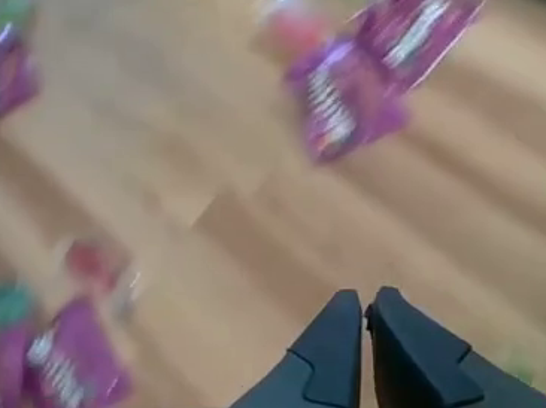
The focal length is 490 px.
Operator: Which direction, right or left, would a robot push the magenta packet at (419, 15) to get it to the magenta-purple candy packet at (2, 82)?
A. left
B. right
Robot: A. left
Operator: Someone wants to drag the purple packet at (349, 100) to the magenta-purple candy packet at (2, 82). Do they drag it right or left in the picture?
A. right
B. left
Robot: B. left
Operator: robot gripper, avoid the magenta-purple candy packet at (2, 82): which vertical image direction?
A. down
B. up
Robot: A. down
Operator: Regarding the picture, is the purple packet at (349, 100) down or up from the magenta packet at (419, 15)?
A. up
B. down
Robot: B. down
